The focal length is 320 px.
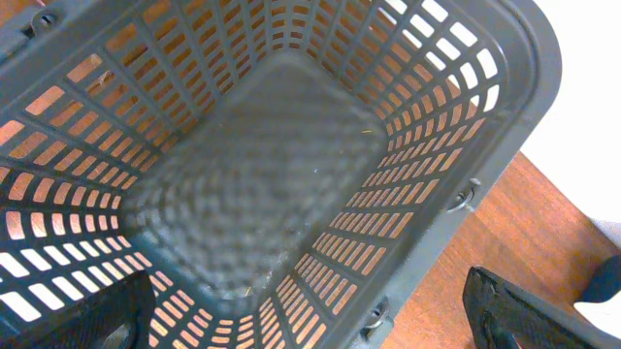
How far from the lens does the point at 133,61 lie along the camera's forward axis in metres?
0.278

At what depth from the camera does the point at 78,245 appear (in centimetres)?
31.3

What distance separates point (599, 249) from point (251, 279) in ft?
1.925

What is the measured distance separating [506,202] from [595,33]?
0.268 meters

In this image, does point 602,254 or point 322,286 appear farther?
point 602,254

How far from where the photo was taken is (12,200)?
260 mm

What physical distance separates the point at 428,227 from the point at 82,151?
32.0 cm

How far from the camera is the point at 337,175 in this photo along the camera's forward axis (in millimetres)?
470

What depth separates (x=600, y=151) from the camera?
458mm

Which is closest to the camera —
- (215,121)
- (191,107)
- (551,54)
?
(551,54)

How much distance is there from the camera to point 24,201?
10.58 inches

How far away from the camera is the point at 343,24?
15.61 inches

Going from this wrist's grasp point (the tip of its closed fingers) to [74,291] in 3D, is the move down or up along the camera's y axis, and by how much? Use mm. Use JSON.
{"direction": "down", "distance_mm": 69}

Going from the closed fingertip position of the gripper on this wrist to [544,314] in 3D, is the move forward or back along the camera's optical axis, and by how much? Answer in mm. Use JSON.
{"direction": "back", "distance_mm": 30}

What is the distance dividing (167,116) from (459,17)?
0.324 meters

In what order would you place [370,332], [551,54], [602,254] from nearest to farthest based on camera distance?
[370,332]
[551,54]
[602,254]

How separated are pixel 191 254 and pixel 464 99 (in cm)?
38.3

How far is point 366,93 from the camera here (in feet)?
1.543

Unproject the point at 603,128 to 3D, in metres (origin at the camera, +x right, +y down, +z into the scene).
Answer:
(0.402, -0.065, 0.432)

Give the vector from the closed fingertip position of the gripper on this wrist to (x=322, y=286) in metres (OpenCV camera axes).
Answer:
(0.010, 0.068, 0.194)

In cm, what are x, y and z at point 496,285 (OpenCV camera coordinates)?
(4.7, 2.8, 7.9)

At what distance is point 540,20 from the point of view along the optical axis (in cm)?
22.7

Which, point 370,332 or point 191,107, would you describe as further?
point 191,107

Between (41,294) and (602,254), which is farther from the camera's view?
(602,254)

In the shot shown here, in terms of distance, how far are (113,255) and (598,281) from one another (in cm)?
71.1

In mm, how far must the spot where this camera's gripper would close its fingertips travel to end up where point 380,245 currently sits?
152

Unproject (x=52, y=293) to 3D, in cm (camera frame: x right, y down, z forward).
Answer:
(-21.1, 9.6, 25.3)
